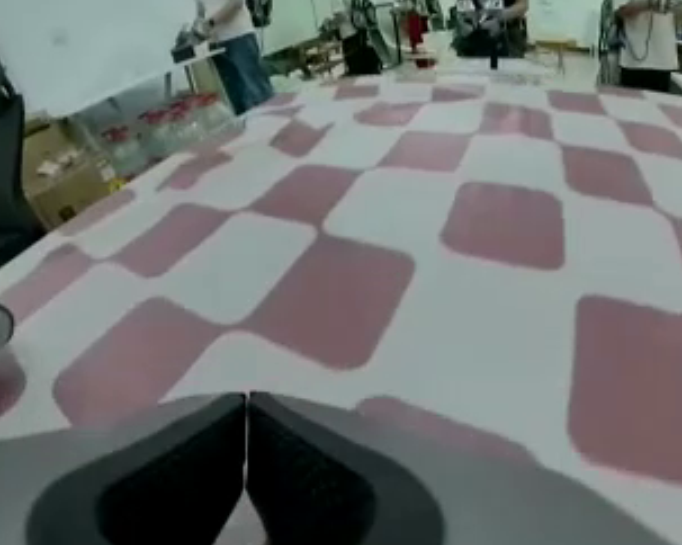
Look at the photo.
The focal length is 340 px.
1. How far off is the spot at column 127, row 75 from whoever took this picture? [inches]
76.7
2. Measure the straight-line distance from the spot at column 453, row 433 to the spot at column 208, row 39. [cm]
239.7
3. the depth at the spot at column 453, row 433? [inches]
5.0
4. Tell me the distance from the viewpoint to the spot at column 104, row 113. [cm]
167.9
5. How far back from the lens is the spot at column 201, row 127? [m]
1.859
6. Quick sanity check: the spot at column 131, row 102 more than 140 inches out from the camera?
no
